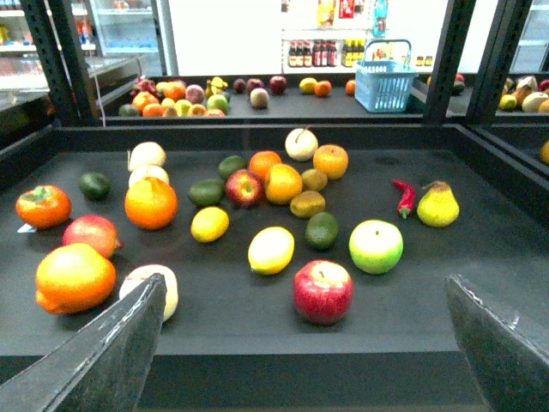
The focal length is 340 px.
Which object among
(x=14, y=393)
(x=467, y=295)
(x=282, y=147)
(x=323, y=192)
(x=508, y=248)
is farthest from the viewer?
(x=282, y=147)

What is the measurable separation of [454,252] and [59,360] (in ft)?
2.169

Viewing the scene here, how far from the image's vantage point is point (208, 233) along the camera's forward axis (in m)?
0.627

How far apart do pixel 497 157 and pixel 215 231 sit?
700mm

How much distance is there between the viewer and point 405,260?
1.950 feet

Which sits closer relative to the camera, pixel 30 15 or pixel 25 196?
pixel 25 196

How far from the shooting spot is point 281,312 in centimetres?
49.1

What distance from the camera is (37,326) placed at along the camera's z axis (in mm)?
468

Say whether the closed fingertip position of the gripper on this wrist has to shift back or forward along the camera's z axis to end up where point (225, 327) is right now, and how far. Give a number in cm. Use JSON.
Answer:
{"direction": "forward", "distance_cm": 36.9}

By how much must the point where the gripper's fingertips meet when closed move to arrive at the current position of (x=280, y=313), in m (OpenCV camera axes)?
(0.000, 0.126, 0.389)

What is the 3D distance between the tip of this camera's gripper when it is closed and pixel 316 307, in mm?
364

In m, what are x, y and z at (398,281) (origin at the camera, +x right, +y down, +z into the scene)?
(0.199, 0.114, 0.548)

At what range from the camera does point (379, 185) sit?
2.736 feet

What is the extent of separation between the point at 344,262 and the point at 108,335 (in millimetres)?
541

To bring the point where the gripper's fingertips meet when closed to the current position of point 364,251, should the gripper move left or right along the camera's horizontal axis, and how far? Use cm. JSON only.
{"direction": "right", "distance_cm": 13.7}

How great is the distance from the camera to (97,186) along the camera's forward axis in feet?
2.524

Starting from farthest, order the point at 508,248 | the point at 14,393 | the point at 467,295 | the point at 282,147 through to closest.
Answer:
the point at 282,147
the point at 508,248
the point at 467,295
the point at 14,393

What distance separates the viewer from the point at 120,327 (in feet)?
0.248

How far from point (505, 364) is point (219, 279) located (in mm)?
507

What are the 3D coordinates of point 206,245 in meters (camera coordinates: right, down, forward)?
(-0.127, 0.066, 0.636)

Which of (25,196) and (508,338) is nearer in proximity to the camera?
(508,338)

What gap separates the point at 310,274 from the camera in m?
0.472

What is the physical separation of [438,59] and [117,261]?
1.091 metres

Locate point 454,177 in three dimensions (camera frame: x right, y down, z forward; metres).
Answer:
(0.462, -0.085, 0.873)

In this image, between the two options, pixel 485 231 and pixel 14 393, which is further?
pixel 485 231

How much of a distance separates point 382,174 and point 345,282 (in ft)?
1.652

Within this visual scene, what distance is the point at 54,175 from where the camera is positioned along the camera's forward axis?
0.895 m
